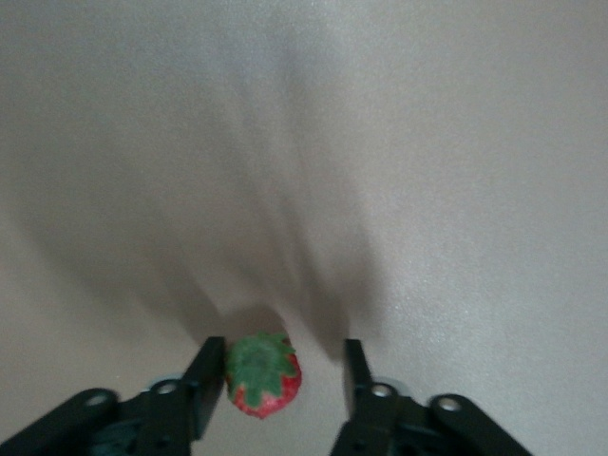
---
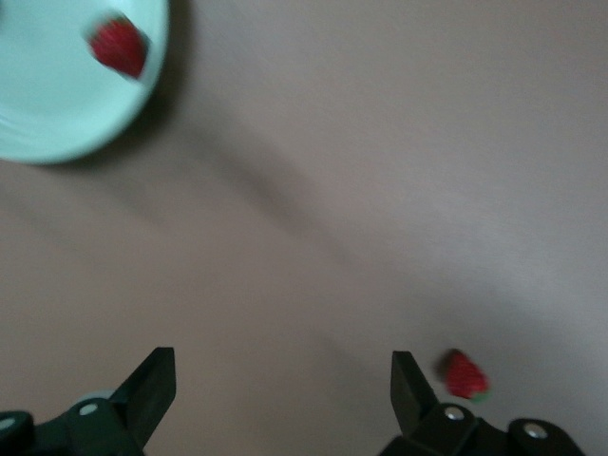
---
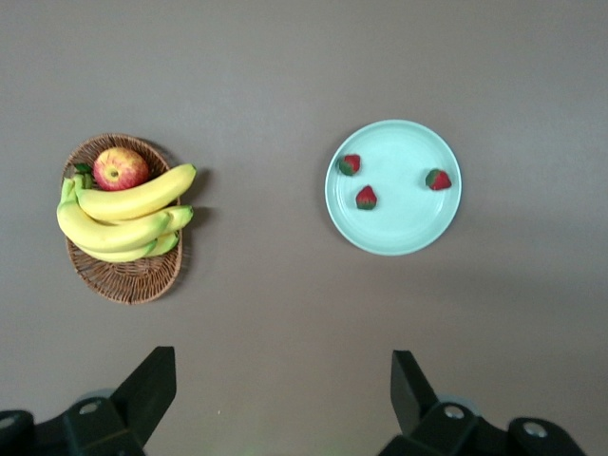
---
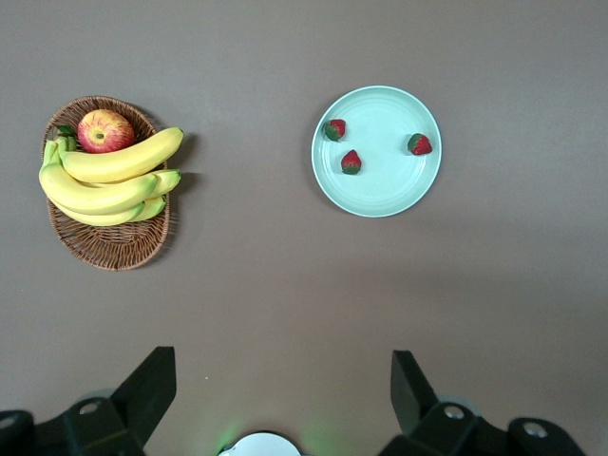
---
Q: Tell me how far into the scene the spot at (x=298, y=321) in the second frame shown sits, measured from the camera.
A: The camera is 29.6 cm from the spot at (x=298, y=321) in the second frame shown.
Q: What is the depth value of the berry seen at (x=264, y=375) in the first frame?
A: Roughly 13.8 cm.
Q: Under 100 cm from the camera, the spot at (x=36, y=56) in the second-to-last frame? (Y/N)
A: Y
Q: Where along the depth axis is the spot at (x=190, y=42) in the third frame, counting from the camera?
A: The spot at (x=190, y=42) in the third frame sits about 56.0 cm away.
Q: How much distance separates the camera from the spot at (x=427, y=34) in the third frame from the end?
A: About 23.7 cm from the camera.
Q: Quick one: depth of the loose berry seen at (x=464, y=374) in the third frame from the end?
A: 28.0 cm or so.
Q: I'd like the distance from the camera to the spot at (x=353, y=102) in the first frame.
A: 14.2 cm from the camera.
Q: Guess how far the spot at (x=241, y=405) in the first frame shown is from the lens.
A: It's about 13.6 cm away.
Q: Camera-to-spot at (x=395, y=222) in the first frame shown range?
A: I'd say 14.9 cm.
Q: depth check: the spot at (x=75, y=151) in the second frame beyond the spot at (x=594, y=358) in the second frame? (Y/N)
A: N
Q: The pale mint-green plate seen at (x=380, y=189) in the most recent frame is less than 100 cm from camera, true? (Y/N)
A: Y
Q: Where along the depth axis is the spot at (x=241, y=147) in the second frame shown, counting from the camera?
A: Estimated at 26.1 cm.
